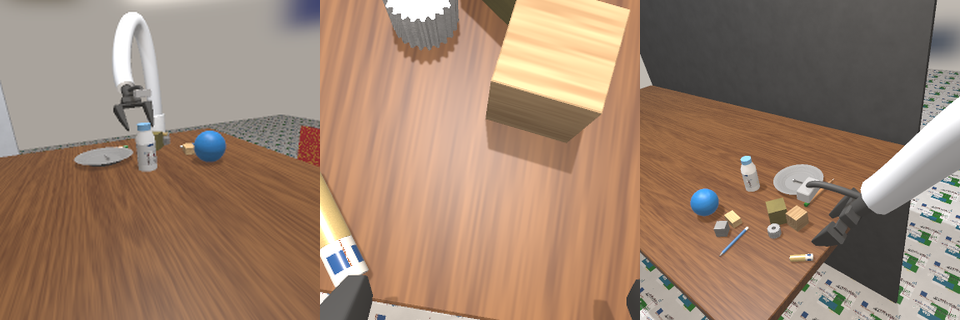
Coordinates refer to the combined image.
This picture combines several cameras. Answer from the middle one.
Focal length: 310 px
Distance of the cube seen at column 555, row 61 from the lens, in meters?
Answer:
0.109 meters.
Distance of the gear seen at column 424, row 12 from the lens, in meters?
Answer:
0.131 meters.
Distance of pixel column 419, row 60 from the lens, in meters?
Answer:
0.149 meters.
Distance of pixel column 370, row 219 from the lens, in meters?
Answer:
0.133 meters.
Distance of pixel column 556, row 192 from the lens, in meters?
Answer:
0.138 meters.
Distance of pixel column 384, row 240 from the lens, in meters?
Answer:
0.131 meters.
